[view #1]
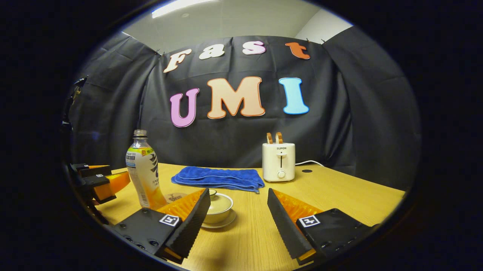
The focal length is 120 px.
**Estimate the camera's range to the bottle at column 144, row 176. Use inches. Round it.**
6

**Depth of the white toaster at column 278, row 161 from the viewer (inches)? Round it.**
18

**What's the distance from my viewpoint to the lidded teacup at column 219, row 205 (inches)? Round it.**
8

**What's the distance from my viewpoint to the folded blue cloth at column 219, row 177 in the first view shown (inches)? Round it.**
17

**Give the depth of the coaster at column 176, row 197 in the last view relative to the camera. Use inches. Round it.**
11

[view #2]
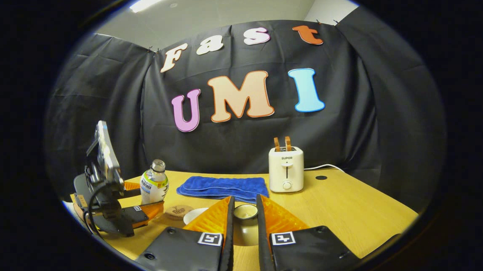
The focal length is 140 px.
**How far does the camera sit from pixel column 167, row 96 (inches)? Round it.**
40

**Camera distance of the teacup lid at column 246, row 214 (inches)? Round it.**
4

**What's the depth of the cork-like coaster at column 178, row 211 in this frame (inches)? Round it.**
13

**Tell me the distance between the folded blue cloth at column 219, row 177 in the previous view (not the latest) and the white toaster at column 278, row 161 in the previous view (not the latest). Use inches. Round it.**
9

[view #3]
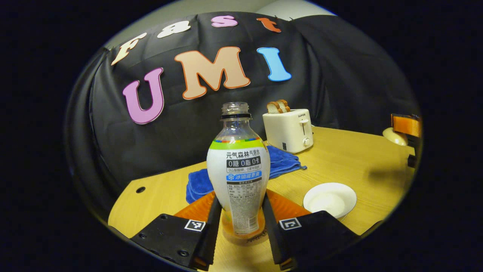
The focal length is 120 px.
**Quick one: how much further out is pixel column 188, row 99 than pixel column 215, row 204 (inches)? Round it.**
16

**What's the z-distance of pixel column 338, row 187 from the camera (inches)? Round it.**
5

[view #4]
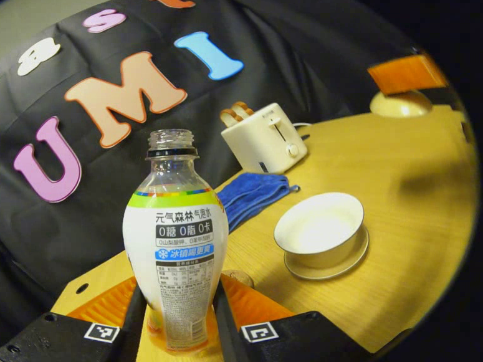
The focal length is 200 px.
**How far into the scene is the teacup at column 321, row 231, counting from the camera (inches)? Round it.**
6

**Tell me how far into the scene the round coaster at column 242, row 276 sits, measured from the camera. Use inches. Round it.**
8

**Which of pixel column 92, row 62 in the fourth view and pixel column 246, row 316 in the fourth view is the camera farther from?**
pixel column 92, row 62 in the fourth view

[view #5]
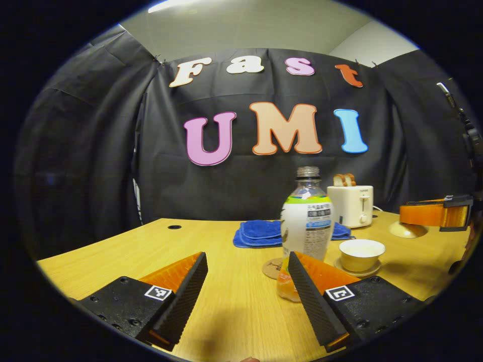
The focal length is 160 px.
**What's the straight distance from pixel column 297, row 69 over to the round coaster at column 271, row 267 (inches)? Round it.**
46

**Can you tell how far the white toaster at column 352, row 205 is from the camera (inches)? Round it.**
17

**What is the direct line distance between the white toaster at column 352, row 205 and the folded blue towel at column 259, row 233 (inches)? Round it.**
13

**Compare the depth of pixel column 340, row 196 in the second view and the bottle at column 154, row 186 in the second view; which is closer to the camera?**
bottle at column 154, row 186 in the second view

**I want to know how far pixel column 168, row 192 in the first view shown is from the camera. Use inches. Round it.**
12

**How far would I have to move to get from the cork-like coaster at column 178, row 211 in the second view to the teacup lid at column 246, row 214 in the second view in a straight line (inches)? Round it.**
14

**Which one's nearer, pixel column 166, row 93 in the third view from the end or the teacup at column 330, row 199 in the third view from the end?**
teacup at column 330, row 199 in the third view from the end

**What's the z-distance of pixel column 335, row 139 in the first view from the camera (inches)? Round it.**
24

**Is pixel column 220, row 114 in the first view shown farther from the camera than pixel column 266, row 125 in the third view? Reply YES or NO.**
YES

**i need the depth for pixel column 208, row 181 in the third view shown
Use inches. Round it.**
11

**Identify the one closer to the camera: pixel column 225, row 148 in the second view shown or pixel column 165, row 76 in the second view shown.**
pixel column 225, row 148 in the second view shown

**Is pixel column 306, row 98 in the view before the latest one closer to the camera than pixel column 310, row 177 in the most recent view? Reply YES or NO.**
NO

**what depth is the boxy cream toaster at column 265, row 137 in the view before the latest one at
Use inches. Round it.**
17

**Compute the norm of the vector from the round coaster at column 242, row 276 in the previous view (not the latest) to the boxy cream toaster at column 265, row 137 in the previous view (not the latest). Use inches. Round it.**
13

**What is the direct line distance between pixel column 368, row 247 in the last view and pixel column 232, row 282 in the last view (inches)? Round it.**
9

